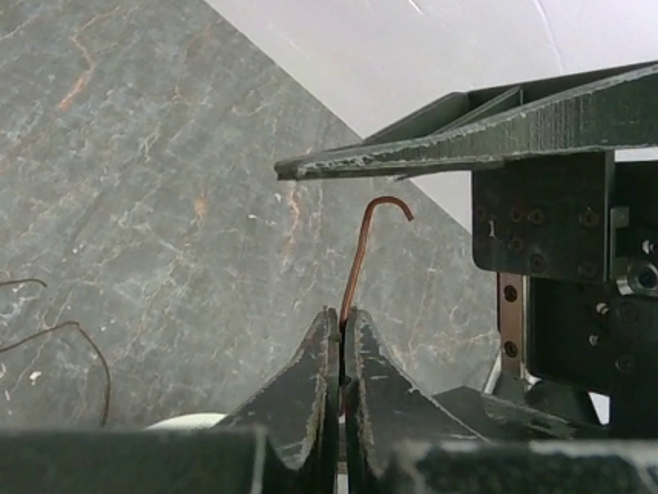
Q: What's the depth of the spot at <332, 253> in this frame in millimeters?
A: That's 679 mm.
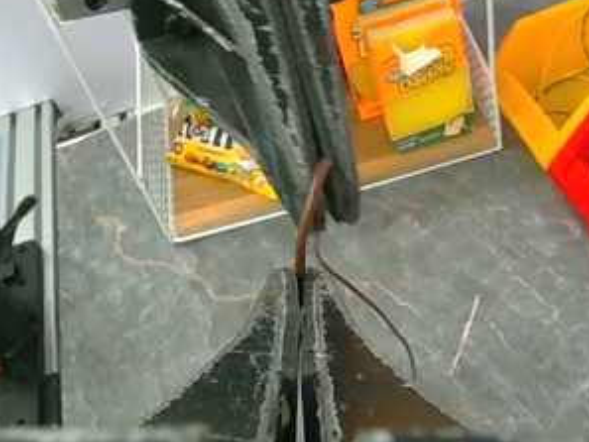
Q: What's the depth of the spot at <137, 260> in this frame in millimeters?
A: That's 691 mm.
